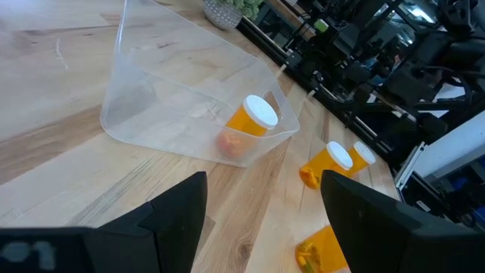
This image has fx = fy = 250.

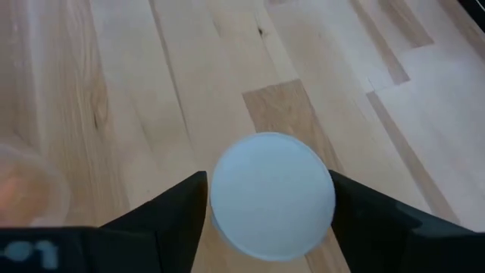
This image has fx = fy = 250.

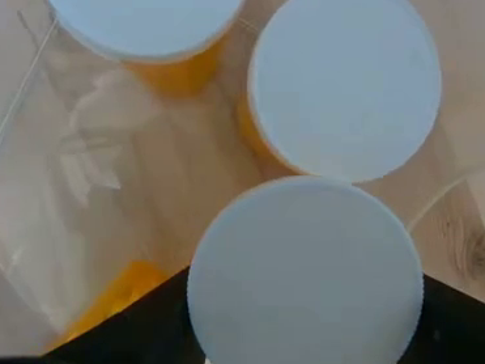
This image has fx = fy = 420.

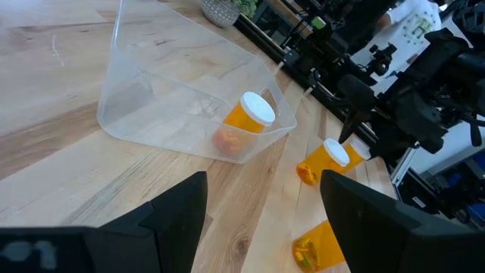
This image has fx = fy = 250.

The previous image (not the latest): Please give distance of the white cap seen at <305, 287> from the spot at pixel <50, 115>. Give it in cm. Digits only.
12.2
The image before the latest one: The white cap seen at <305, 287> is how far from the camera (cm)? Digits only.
7.9
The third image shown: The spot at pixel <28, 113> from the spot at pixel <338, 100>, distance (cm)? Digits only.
11.7
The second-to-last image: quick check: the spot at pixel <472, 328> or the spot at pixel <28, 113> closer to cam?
spot at pixel <472, 328>
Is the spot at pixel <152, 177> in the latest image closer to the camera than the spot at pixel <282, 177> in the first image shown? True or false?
True.
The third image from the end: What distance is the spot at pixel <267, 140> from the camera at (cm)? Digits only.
9.3
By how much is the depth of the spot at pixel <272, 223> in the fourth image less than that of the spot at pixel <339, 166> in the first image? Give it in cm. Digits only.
6.1
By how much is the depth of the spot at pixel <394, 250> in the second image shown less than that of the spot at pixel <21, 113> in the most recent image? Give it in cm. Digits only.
12.4
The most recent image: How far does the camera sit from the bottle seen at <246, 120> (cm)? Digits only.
26.5
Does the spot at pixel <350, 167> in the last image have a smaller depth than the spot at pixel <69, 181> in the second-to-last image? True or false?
False.
